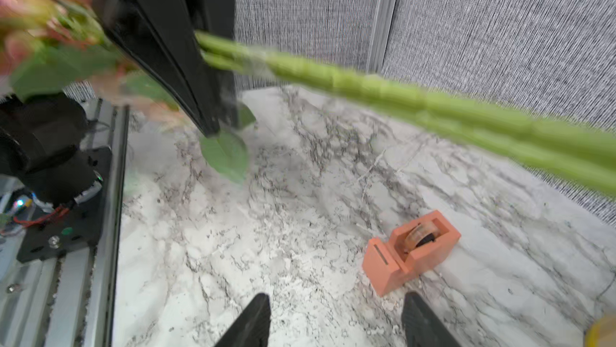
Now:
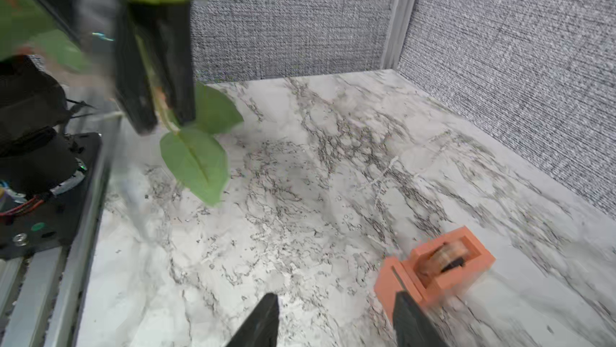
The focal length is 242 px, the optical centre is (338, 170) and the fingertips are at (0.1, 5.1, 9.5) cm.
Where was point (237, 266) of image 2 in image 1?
[244, 255]
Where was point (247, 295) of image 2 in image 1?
[254, 277]
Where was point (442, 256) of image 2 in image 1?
[417, 234]
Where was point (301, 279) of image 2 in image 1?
[300, 262]
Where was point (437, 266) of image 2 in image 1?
[413, 242]
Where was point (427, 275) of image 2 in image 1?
[406, 252]
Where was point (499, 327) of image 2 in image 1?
[468, 292]
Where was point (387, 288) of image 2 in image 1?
[373, 266]
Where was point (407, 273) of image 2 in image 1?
[388, 250]
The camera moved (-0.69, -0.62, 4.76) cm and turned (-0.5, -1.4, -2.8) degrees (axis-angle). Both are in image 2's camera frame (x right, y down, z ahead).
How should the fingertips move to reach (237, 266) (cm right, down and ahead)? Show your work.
Same point in image 1: (244, 255)
Lens distortion: small
With the camera's turn undone = (244, 255) rotated by (0.5, 1.4, 2.8) degrees = (247, 247)
Parallax in y = 247 - 266 = -19 px
Pixels from centre = 247 - 170 = 77 px
Depth = (focal length * move down - pixels from centre * move ahead) / parallax = (242 * (-0.62) - 77 * 4.76) / (-19) = (-150.04 - 366.52) / (-19) = -516.56 / (-19) = 27.2 cm
Right of the camera: about -11.4 cm
Down from the camera: about 10.1 cm
Offset = (right, down, depth) - fingertips = (-11.4, 10.1, 27.2) - (0.1, 5.1, 9.5) = (-11.5, 5.0, 17.7) cm
Is that point where the fingertips would close? no
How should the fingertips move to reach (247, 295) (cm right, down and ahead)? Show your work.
Same point in image 1: (254, 277)
Lens distortion: small
With the camera's turn undone = (254, 277) rotated by (0.5, 1.4, 2.8) degrees = (256, 270)
Parallax in y = 270 - 295 = -25 px
Pixels from centre = 270 - 170 = 100 px
Depth = (focal length * move down - pixels from centre * move ahead) / parallax = (242 * (-0.62) - 100 * 4.76) / (-25) = (-150.04 - 476) / (-25) = -626.04 / (-25) = 25.0 cm
Right of the camera: about -9.4 cm
Down from the camera: about 12.0 cm
Offset = (right, down, depth) - fingertips = (-9.4, 12.0, 25.0) - (0.1, 5.1, 9.5) = (-9.5, 6.9, 15.5) cm
Is that point where the fingertips would close? no
